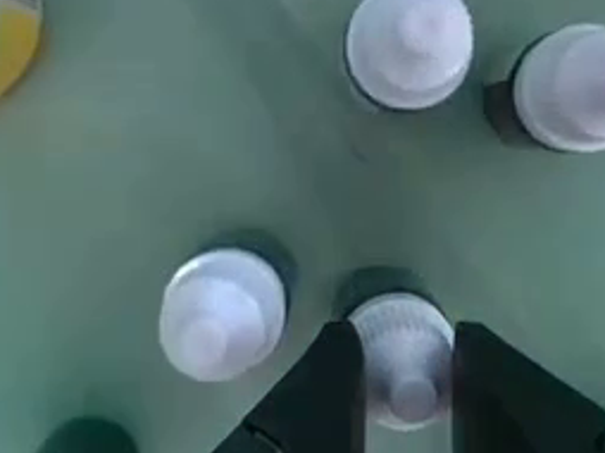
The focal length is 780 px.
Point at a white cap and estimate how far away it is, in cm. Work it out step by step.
Position in the image: (410, 22)
Edges: (346, 44), (472, 44)
Apparent size = 472 - 346 = 126 px
True size ≈ 1.7 cm
Distance from the camera = focal length × true size / apparent size = 780 × 1.7 / 126 = 10.5 cm
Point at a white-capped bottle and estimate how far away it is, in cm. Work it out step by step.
Position in the image: (579, 94)
Edges: (575, 25), (575, 151)
Apparent size = 151 - 25 = 126 px
True size ≈ 1.7 cm
Distance from the camera = focal length × true size / apparent size = 780 × 1.7 / 126 = 10.5 cm
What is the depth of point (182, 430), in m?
0.148
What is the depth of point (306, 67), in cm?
14.0
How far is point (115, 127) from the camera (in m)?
0.140
